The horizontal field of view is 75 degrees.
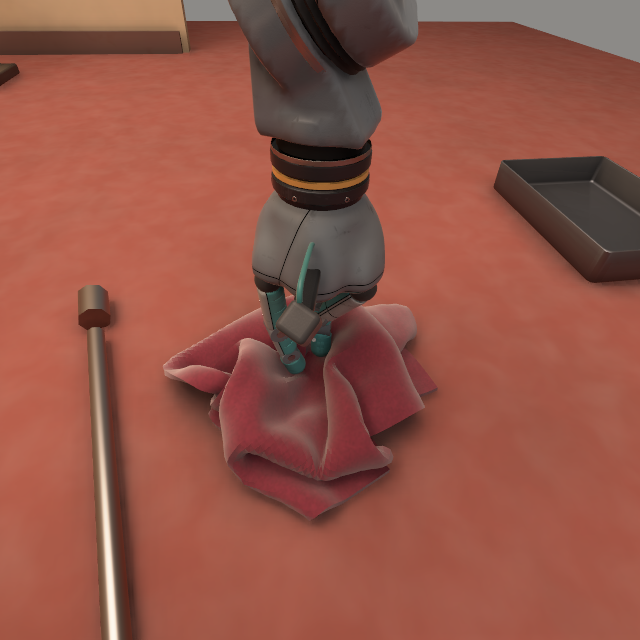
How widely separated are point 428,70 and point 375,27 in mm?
1307

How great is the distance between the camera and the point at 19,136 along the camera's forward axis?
2.636 feet

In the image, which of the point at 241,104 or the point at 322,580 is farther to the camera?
the point at 241,104

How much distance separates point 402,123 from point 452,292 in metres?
0.58

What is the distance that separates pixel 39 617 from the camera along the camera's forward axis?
24.5cm

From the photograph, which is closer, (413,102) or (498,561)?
(498,561)

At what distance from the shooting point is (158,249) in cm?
52.9

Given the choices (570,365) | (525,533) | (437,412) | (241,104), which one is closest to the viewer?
(525,533)

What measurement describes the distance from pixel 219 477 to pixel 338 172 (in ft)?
0.75

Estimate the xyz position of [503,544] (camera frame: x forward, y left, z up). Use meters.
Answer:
(0.280, -0.123, -0.150)

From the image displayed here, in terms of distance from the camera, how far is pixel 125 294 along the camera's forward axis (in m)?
0.46

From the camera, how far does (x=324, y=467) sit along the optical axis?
29.0 cm

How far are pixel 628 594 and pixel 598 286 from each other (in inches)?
13.40

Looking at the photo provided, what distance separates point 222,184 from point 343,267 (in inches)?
19.02

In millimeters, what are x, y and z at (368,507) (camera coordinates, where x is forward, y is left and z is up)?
(296, -34, -133)

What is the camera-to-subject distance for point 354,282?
0.27m

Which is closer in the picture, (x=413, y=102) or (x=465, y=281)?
(x=465, y=281)

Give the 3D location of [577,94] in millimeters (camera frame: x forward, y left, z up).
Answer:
(1106, -681, 596)

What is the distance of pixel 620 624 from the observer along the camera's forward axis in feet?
0.81

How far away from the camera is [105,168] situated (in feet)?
2.31

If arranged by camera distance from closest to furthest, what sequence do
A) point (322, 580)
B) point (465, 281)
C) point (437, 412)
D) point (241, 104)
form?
point (322, 580) < point (437, 412) < point (465, 281) < point (241, 104)

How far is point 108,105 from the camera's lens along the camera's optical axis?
955mm

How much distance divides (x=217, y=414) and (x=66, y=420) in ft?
0.41
